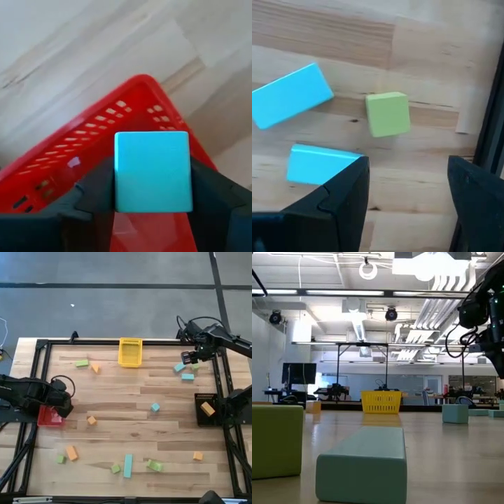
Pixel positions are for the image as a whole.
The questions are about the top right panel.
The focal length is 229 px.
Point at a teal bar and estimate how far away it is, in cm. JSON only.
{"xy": [287, 96], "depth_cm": 17.2}
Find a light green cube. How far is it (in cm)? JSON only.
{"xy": [389, 114], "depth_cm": 17.4}
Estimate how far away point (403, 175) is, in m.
0.225
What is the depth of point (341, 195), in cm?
6.8
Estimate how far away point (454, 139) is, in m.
0.225
